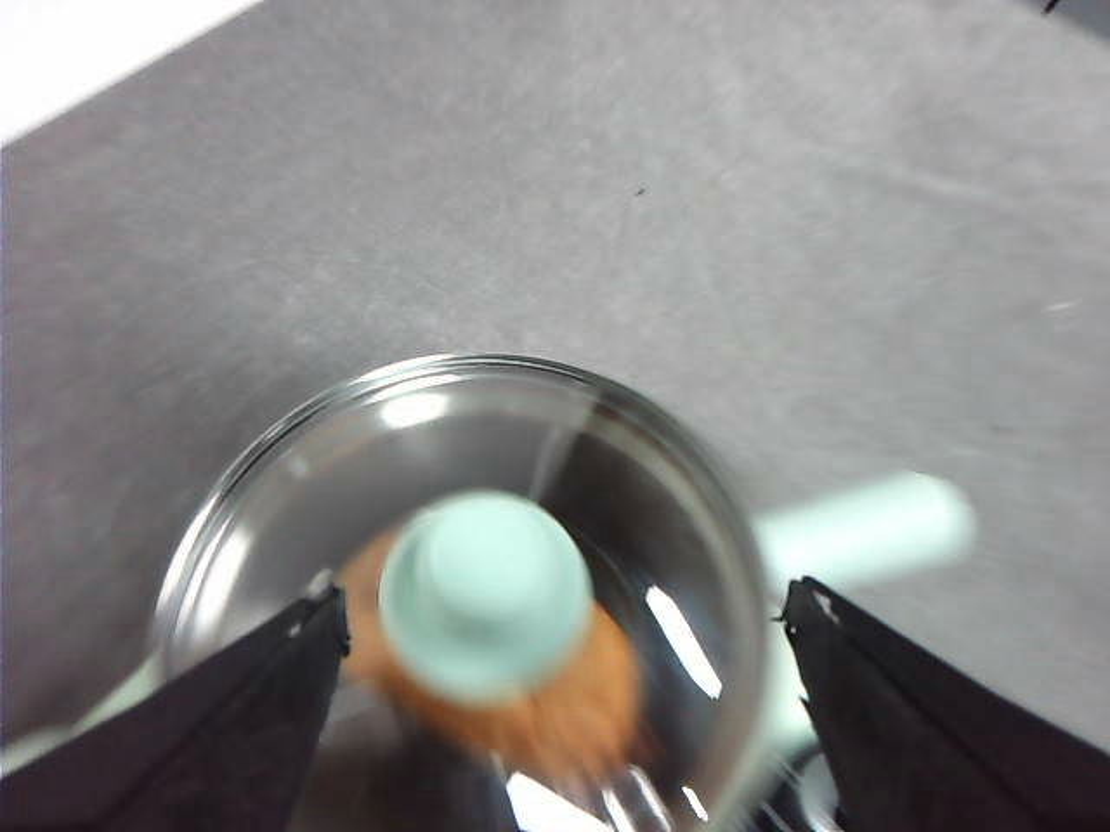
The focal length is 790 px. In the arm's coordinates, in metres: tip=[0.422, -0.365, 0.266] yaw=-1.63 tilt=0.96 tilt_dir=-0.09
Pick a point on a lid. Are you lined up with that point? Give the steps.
Lid: at (607, 680)
Spot straight below the gripper: (555, 743)
Offset right in the picture ≈ 0.014 m
Offset up in the picture ≈ 0.015 m
Picture right, in the arm's axes = (cos(yaw), sin(yaw)) = (cos(-1.63), sin(-1.63)) = (-0.059, -0.998)
Picture up, in the arm's axes = (-sin(yaw), cos(yaw)) = (0.998, -0.059)
Move = offset right × picture right + offset up × picture up = 0.014 × (-0.059, -0.998) + 0.015 × (0.998, -0.059) = (0.014, -0.015) m
New position = tip + move = (0.422, -0.365) + (0.014, -0.015) = (0.436, -0.380) m
Length of the move = √(0.014² + (-0.015)²) = 0.021 m
Lined up (within 0.02 m)? 0.021 ≥ 0.02, so no
